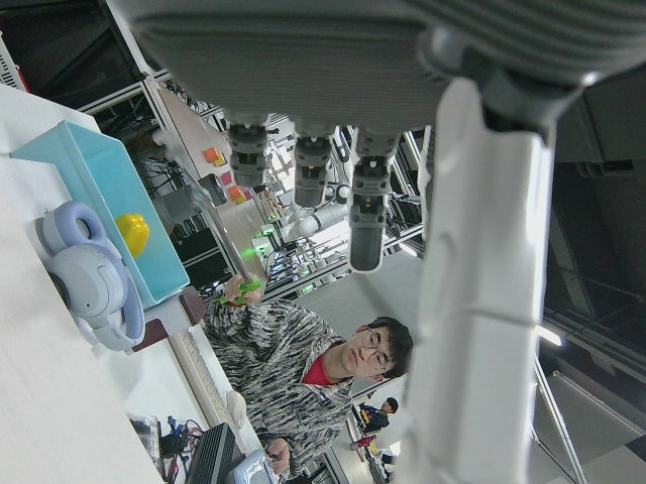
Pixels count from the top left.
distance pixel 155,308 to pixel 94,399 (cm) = 29.8
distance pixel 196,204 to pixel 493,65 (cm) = 104.2
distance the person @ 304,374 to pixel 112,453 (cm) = 110.5
